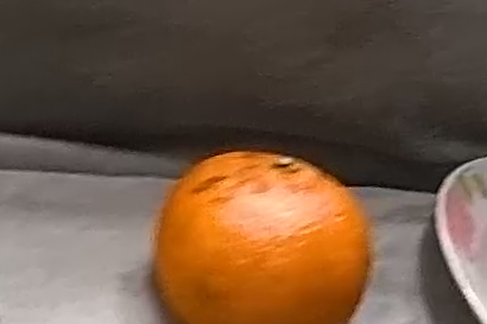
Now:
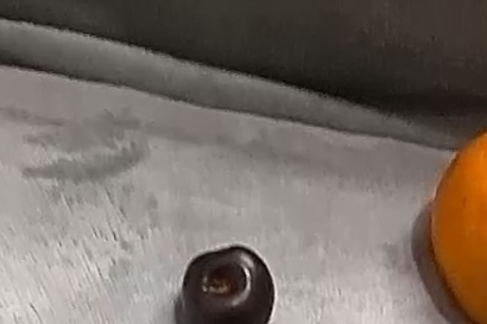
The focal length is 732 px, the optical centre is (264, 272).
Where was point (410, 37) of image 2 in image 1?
[147, 84]
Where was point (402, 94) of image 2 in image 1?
[158, 135]
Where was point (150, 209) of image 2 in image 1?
out of view
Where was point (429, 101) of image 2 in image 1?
[186, 138]
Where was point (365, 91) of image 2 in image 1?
[125, 137]
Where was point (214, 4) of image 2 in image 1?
out of view
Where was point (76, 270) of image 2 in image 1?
out of view
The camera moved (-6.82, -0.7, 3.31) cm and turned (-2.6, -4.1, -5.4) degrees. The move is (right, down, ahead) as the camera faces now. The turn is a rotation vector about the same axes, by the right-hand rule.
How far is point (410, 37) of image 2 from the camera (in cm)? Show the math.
Same point in image 1: (147, 84)
Lens distortion: too large to triangulate
Depth by eye ≈ 24.0 cm
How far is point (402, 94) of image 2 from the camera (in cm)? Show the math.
Same point in image 1: (158, 135)
Lens distortion: too large to triangulate
Depth by eye ≈ 26.6 cm
